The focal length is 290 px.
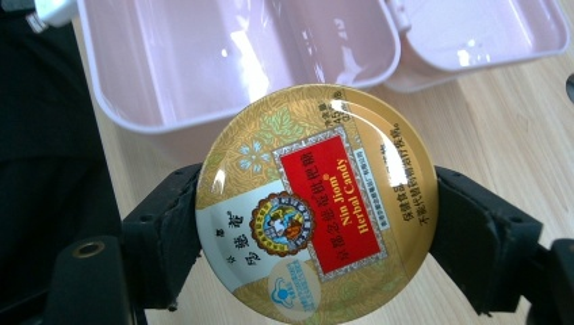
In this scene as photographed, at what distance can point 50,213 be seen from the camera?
26.8 cm

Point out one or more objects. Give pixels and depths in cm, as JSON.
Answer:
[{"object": "round gold candy tin", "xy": [316, 206], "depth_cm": 8.0}]

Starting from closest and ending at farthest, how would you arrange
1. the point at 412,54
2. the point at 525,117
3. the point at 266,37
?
1. the point at 412,54
2. the point at 266,37
3. the point at 525,117

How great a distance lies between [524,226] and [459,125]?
0.926 feet

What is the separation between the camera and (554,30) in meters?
0.23

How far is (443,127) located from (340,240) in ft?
0.89

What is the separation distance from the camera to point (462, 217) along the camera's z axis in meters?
0.07

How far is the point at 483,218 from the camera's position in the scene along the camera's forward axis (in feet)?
0.22

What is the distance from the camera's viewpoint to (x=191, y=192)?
8.1 cm

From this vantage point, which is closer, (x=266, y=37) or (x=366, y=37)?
(x=366, y=37)

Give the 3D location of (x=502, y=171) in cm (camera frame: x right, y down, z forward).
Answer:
(22.5, 0.8, 30.2)

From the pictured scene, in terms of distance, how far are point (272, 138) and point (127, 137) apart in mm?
213

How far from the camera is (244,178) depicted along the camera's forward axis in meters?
0.08

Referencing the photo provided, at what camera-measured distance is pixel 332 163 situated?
0.08m

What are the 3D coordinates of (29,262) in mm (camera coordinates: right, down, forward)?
(-233, 90, 265)

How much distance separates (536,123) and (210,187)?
0.39 m

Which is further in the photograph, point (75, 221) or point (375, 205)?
point (75, 221)

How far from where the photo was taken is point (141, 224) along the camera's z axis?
63mm
